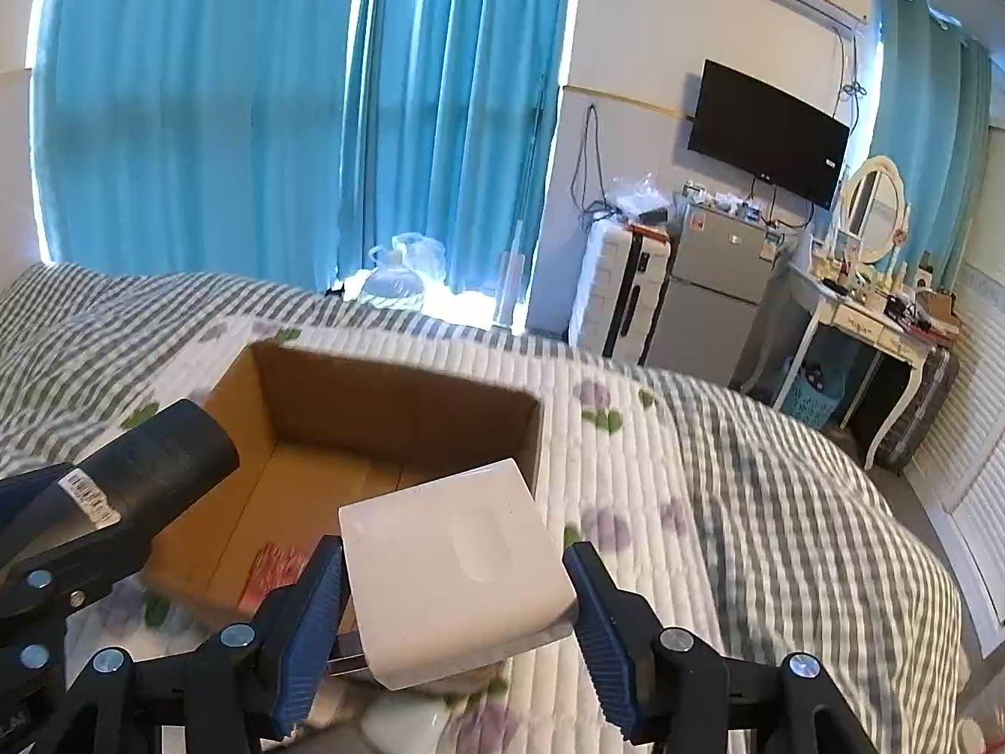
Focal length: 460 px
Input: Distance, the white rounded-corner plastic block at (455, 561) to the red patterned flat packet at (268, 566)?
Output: 0.260 metres
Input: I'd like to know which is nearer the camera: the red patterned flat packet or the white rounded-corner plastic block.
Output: The white rounded-corner plastic block
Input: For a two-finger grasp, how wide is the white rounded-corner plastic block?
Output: 0.049 metres
